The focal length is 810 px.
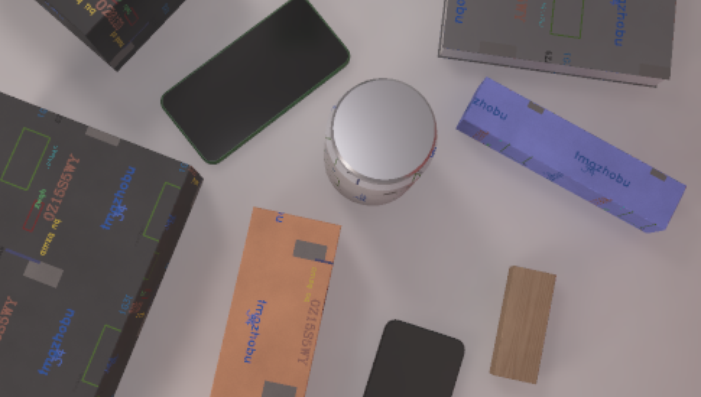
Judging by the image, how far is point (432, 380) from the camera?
67.6 centimetres

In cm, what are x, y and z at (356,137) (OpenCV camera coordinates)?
(0.4, -4.3, 57.6)

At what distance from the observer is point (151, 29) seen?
0.697m

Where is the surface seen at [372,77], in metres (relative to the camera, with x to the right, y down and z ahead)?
(0.019, -0.107, 0.713)

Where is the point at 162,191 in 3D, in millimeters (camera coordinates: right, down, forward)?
(-144, -6, 620)

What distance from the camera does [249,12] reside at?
715mm

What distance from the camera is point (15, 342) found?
602mm

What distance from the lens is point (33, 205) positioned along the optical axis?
61.4 centimetres

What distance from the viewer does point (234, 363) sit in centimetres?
61.7

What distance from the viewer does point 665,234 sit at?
27.88 inches

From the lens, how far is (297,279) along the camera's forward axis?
2.055ft

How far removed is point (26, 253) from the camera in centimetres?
61.0
